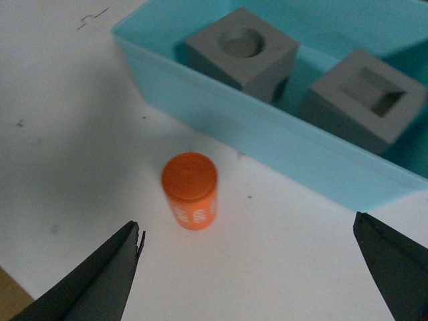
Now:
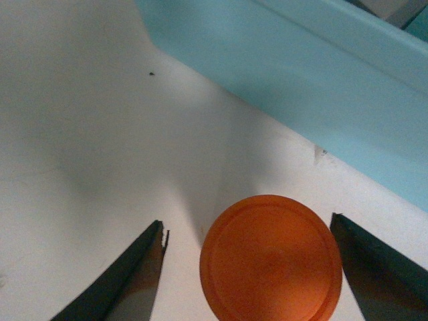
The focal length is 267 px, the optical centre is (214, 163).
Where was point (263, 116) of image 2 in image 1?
[208, 137]
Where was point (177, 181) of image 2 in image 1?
[158, 173]
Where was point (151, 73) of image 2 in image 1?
[144, 117]
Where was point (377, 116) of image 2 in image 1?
[247, 125]
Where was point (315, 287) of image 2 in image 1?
[207, 183]
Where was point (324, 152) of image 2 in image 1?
[243, 154]
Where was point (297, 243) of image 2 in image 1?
[200, 168]
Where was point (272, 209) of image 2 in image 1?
[191, 157]
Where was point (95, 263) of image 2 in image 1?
[110, 218]
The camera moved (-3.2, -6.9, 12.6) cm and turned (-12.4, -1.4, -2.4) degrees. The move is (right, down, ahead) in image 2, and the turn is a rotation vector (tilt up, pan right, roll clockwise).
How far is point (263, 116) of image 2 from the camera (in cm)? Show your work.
Match in image 1: (208, 137)
Lens distortion: small
Corrected for the turn = (208, 137) rotated by (12.4, 1.4, 2.4) degrees = (217, 76)
Shift in x = 217 - 263 = -46 px
Pixels from centre = 217 - 214 = 3 px
Depth = (focal length * move right - pixels from centre * move ahead) / shift = (267 * (-3.2) - 3 * 12.6) / (-46) = (-854.4 - 37.8) / (-46) = -892.2 / (-46) = 19.4 cm
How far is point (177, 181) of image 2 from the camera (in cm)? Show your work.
Match in image 1: (158, 173)
Lens distortion: small
Corrected for the turn = (158, 173) rotated by (12.4, 1.4, 2.4) degrees = (165, 113)
Shift in y = 113 - 181 = -68 px
Pixels from centre = 113 - 163 = -50 px
Depth = (focal length * move down - pixels from centre * move ahead) / shift = (267 * (-6.9) - (-50) * 12.6) / (-68) = (-1842.3 - (-630)) / (-68) = -1212.3 / (-68) = 17.8 cm
